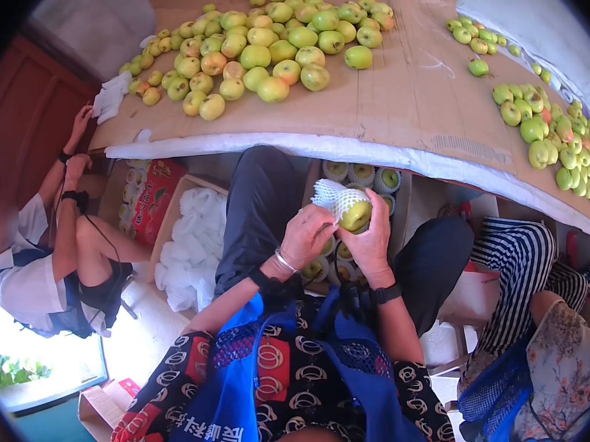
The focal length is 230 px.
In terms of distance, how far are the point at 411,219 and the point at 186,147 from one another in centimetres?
75.9

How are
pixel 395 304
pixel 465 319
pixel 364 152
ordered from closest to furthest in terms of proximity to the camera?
pixel 395 304, pixel 364 152, pixel 465 319

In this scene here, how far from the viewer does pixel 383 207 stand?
0.35 metres

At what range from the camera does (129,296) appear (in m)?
0.91

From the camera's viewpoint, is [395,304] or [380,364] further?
[395,304]

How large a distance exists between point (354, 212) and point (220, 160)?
76.0 centimetres

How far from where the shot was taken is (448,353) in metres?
0.64

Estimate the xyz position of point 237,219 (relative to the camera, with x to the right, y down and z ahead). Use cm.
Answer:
(-10.5, -0.3, 40.6)

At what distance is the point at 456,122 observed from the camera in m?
0.38

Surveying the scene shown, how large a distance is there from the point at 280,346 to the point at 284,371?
1.34 inches

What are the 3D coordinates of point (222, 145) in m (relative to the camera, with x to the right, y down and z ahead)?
(-0.158, -0.165, 0.455)

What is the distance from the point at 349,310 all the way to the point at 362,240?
0.13 metres

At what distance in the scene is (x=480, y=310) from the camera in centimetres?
62.4

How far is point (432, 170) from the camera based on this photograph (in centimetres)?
37.9

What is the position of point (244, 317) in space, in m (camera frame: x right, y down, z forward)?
(-0.071, 0.133, 0.287)

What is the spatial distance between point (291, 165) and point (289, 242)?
7.15 inches

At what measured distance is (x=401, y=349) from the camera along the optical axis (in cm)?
30.7

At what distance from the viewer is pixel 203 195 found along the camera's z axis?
25.13 inches

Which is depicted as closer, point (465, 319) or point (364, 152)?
point (364, 152)

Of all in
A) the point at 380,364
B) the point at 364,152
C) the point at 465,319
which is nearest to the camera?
the point at 380,364

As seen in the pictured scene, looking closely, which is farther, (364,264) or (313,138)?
(313,138)

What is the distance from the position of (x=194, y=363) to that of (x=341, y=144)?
0.44 meters

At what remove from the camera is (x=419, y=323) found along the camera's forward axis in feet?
1.15
